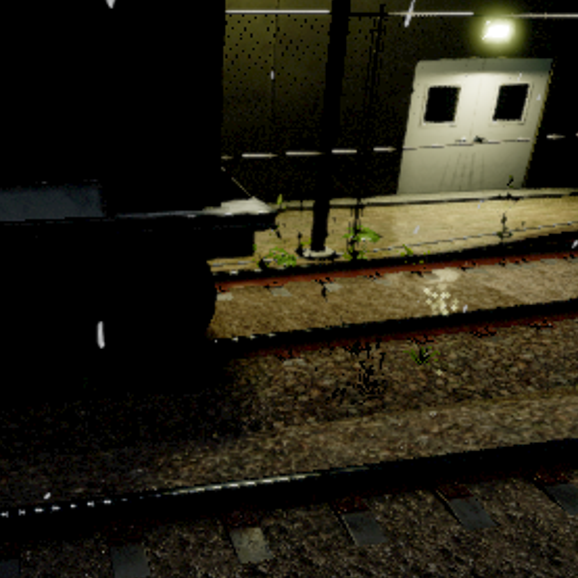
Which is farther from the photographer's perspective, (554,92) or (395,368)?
(554,92)

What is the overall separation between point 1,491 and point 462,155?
13.3 m

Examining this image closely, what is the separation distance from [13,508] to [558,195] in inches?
581

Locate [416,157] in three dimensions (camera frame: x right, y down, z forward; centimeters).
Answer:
(248, -249, 1529)

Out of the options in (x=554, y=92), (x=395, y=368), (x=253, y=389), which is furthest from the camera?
(x=554, y=92)

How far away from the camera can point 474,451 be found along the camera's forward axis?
4584 millimetres

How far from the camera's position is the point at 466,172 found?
15.8m

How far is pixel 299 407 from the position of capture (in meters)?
5.66

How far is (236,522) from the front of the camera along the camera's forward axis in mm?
3829

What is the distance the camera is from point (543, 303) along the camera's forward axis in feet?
25.3

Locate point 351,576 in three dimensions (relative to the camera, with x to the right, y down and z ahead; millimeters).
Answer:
(361, 1601, 3577)

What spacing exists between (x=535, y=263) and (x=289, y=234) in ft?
12.9

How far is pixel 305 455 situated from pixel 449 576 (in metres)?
1.45

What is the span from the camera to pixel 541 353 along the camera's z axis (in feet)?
23.0

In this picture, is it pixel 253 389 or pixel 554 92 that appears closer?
pixel 253 389

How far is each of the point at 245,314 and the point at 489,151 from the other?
987cm

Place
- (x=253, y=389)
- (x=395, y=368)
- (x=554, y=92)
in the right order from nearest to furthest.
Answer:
(x=253, y=389), (x=395, y=368), (x=554, y=92)

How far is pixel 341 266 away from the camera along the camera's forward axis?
8996mm

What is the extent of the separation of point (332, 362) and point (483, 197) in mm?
9997

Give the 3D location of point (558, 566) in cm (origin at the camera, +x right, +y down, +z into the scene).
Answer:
(152, 159, 385)

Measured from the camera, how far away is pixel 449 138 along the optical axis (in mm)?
15433

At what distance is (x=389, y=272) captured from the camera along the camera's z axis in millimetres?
9273
